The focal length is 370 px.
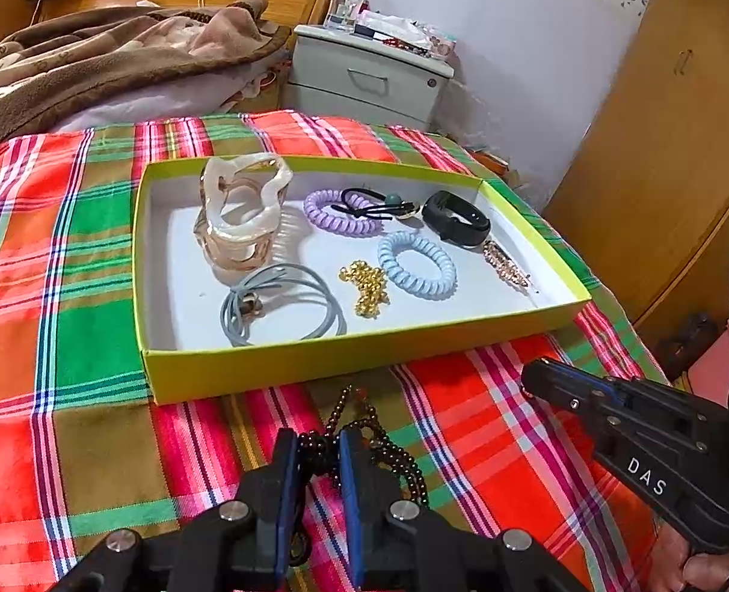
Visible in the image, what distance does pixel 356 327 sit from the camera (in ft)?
0.598

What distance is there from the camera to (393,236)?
23.4 centimetres

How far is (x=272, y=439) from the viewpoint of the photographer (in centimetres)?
13.4

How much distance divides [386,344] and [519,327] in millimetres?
97

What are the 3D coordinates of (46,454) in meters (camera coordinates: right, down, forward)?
(-0.117, 0.056, 0.090)

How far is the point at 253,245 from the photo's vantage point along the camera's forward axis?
16.3cm

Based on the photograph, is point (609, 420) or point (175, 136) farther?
point (175, 136)

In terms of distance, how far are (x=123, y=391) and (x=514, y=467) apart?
0.181 m

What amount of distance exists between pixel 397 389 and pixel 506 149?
138.6 centimetres

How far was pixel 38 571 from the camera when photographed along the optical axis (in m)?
0.059

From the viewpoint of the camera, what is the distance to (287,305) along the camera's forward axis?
0.583 ft

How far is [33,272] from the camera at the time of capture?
14.3 cm

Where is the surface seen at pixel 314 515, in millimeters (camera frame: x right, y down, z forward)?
(-16, 80, 117)

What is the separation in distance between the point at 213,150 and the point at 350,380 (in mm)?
221

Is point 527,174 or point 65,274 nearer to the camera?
point 65,274

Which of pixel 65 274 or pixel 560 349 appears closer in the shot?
pixel 65 274

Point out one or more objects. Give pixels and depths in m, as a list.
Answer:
- plaid cloth (22, 411): 0.095 m
- tray (353, 360): 0.152 m

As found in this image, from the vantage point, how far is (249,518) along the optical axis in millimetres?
66
